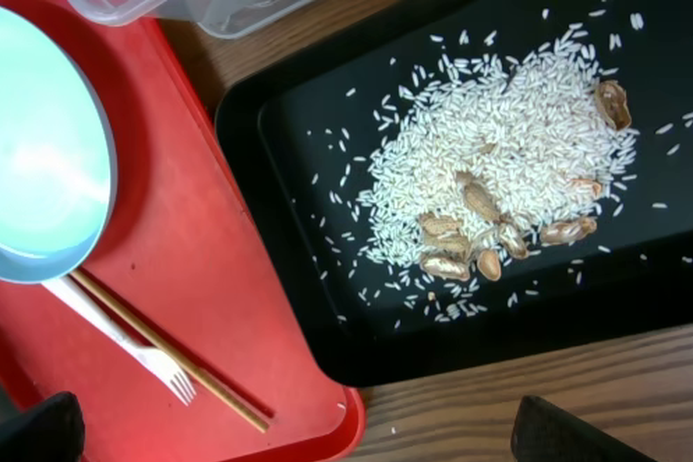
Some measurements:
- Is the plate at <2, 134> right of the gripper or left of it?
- Left, as far as I can tell.
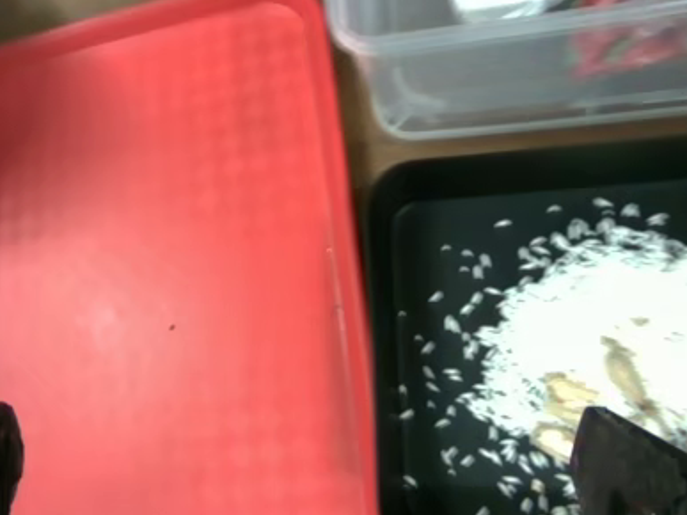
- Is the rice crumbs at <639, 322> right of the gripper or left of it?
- Right, as far as I can tell.
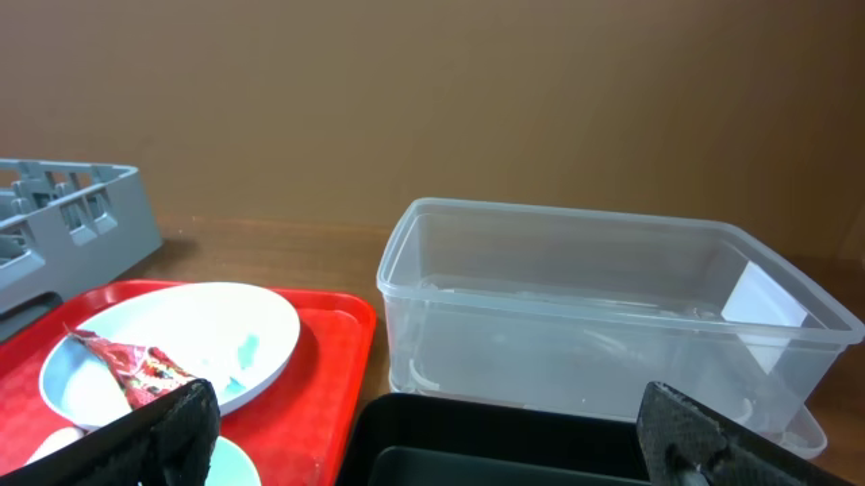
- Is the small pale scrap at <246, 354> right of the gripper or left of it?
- Left, as far as I can tell.
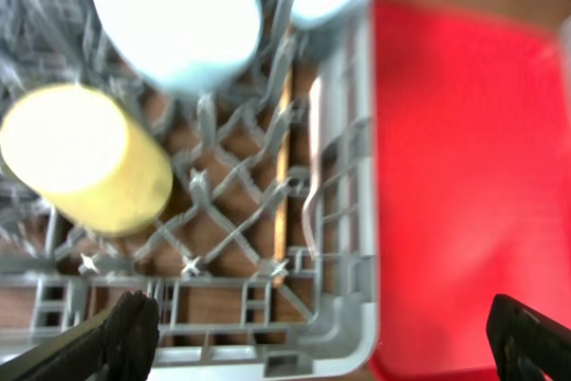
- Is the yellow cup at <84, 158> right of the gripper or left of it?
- Left, as far as I can tell.
